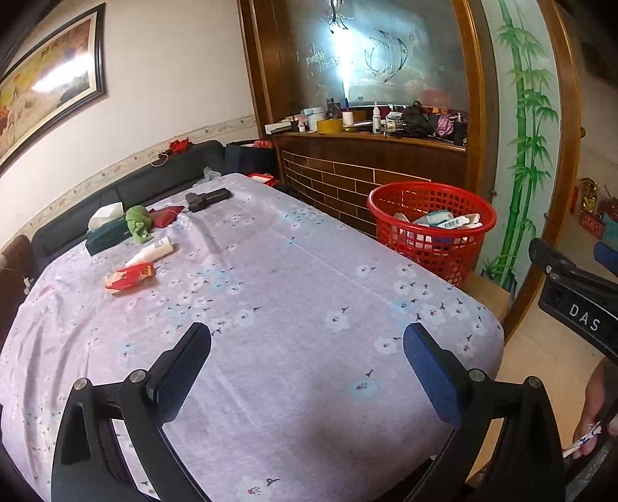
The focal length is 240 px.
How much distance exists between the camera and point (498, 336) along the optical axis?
6.61 inches

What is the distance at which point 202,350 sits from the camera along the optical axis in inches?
3.83

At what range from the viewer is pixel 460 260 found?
0.285 meters

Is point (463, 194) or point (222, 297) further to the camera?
point (463, 194)

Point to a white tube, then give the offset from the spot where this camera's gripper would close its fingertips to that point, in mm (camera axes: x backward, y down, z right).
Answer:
(153, 251), offset (-223, -44, -271)

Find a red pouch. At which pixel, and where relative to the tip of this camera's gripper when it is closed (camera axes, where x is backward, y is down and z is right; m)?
[166, 213], offset (-0.386, -0.144, -0.356)

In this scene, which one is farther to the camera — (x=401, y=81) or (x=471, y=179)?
(x=401, y=81)

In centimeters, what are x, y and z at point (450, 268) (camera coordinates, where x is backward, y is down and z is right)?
(-29.4, 1.7, 20.3)

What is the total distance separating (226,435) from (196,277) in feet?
0.742

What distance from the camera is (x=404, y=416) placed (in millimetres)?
131

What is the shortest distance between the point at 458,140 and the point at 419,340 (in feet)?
1.979

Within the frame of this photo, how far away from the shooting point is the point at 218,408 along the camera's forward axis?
15.3 centimetres

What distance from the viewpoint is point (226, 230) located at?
421 millimetres

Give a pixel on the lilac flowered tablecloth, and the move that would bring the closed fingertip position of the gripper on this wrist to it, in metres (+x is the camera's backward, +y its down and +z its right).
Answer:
(270, 309), offset (-0.112, 0.020, -0.038)

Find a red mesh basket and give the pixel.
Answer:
[431,228]

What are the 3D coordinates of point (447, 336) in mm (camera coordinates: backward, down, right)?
(-176, 71, 125)

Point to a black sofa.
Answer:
(128, 189)

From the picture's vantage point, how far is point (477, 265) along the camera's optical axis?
2.253ft

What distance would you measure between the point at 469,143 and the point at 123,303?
0.784 m

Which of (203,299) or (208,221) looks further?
(208,221)

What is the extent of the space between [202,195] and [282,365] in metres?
0.531

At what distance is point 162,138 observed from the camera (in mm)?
1378

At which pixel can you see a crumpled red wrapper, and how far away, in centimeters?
[129,276], 27.4 centimeters
